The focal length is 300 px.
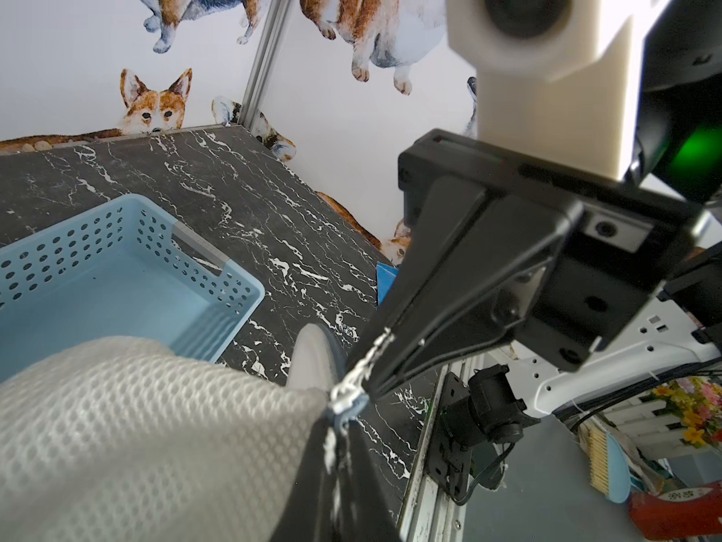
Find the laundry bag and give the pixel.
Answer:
[101,437]

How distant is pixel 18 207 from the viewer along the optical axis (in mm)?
351

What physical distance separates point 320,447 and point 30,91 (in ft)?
2.032

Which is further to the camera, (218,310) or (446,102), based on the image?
(446,102)

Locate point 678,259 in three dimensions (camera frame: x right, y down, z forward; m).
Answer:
(0.106, -0.004, 0.110)

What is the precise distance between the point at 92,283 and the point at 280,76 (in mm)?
600

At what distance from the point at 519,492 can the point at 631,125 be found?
61.1cm

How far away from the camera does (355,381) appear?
102 millimetres

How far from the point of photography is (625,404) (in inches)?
29.68

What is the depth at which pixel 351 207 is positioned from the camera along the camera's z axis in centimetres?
78.3

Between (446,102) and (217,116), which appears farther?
(217,116)

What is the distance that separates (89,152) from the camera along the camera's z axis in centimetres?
45.5

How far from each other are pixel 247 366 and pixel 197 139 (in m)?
0.492

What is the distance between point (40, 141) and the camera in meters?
0.432

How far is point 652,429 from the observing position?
74.3 cm

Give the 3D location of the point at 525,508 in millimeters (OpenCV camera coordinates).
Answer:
(267, 364, 525)

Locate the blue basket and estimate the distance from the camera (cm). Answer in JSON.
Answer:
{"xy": [79, 281], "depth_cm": 33.9}

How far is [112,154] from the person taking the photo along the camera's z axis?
0.479m

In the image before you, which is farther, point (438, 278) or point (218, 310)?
point (218, 310)
